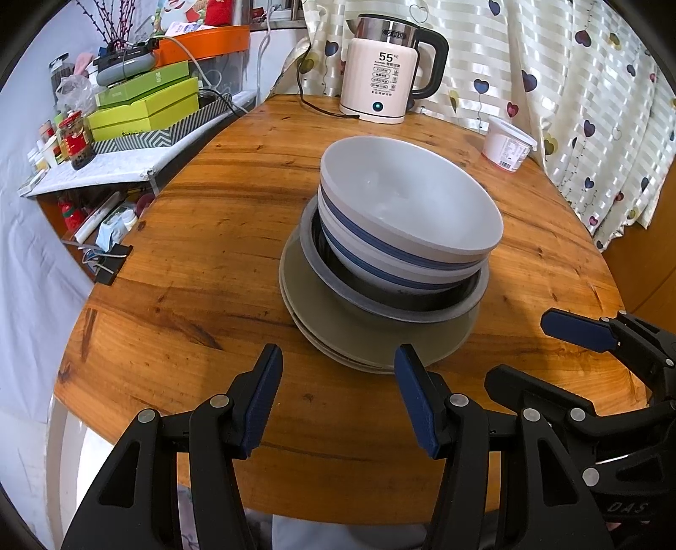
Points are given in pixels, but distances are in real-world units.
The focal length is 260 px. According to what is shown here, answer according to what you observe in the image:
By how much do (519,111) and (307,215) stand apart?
788mm

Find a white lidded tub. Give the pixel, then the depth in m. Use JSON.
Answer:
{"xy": [507, 146], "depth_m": 0.373}

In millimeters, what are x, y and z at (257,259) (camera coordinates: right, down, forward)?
(-68, -21, 217)

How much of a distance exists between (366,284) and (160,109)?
492 mm

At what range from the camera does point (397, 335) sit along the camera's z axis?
0.495ft

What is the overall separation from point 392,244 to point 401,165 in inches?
3.57

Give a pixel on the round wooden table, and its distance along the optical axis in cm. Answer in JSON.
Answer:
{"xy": [190, 275], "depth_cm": 20.0}

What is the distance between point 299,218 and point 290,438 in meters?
0.196

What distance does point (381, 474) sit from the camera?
13.0 cm

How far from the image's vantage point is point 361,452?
13.8cm

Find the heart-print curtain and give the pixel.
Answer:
[592, 85]

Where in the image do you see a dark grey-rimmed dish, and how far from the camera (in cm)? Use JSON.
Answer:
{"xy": [334, 275], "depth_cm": 13.2}

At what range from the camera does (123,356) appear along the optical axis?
5.90 inches

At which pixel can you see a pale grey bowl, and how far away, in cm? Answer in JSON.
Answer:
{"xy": [418, 199], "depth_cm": 16.7}

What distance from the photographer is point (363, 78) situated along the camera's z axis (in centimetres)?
37.8

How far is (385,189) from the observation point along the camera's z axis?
0.165m

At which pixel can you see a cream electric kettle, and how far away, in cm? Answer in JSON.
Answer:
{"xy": [389, 76], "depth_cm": 36.6}

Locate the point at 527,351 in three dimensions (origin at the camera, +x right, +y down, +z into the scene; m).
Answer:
(0.178, 0.063, 0.187)

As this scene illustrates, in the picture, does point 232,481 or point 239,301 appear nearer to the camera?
point 232,481

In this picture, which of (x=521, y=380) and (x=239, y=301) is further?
(x=239, y=301)

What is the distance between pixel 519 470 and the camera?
45 millimetres

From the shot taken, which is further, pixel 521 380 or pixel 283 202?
pixel 283 202

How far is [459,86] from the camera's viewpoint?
49.4 centimetres
